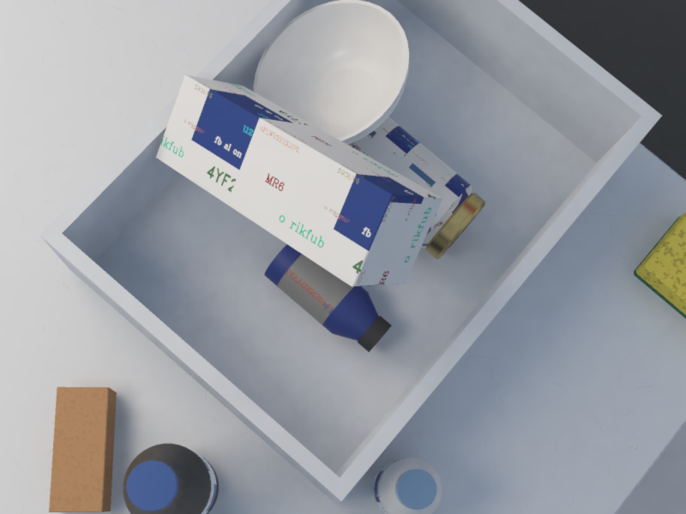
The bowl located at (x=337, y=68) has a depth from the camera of 86 cm.
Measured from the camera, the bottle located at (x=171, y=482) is 62 cm away.
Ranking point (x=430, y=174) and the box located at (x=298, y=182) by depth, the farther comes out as point (x=430, y=174).
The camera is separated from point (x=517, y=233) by 91 cm.
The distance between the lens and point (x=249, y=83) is 89 cm.
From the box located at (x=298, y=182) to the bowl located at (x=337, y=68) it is 19 cm.
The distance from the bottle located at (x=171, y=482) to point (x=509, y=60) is 49 cm.
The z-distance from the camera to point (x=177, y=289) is 88 cm.
